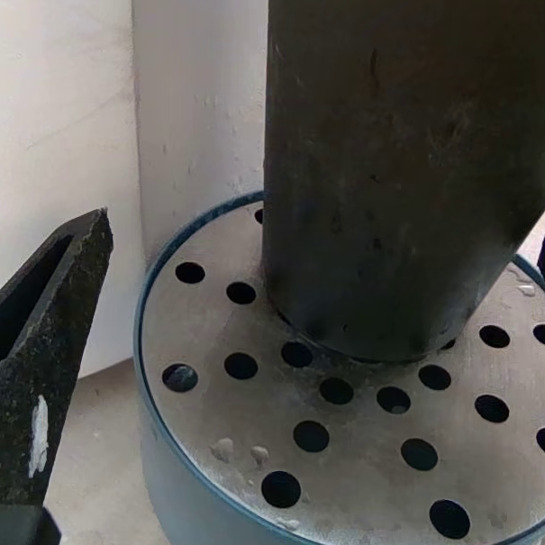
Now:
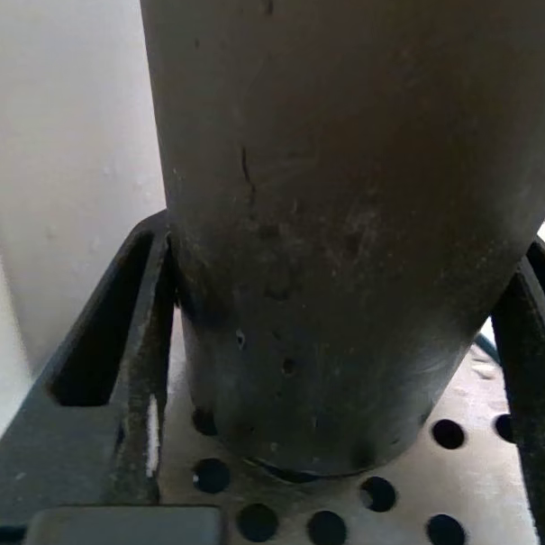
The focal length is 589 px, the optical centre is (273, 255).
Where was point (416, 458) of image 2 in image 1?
[469, 355]
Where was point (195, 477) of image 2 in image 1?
[289, 352]
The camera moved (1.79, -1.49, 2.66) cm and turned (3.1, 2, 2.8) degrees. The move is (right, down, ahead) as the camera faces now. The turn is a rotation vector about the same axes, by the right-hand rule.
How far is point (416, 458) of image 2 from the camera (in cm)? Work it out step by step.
Match in image 1: (469, 355)
Lens distortion: small
Corrected for the turn = (469, 355) rotated by (-3.1, -2, -2.8) degrees = (454, 378)
Disparity in y = 378 − 458 = -80 px
Pixels from centre = 378 − 255 = 123 px
Depth = (focal length × move down − pixels from centre × move ahead) / disparity = (589 × (-1.49) − 123 × 2.66) / (-80) = (-877.61 − 327.18) / (-80) = -1204.79 / (-80) = 15.1 cm
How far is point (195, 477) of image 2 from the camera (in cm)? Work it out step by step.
Match in image 1: (289, 352)
Lens distortion: small
Corrected for the turn = (289, 352) rotated by (-3.1, -2, -2.8) degrees = (274, 385)
Disparity in y = 385 − 477 = -92 px
Pixels from centre = 385 − 255 = 130 px
Depth = (focal length × move down − pixels from centre × move ahead) / disparity = (589 × (-1.49) − 130 × 2.66) / (-92) = (-877.61 − 345.8) / (-92) = -1223.41 / (-92) = 13.3 cm
